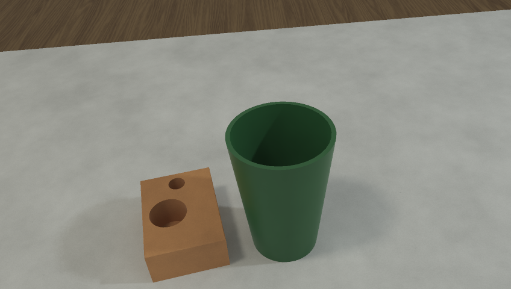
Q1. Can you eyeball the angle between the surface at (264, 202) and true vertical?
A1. 6 deg.

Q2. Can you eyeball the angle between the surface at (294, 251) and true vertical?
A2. 6 deg.

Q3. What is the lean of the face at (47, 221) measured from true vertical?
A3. 90 deg.

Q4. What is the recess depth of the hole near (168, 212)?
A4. 25 mm.

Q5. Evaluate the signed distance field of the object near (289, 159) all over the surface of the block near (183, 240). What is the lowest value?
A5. 18 mm.

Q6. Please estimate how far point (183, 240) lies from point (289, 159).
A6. 95 mm.

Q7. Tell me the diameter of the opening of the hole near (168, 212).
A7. 28 mm.

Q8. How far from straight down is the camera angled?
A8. 51 deg.

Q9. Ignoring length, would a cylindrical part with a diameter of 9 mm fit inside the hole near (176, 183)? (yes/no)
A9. Yes.

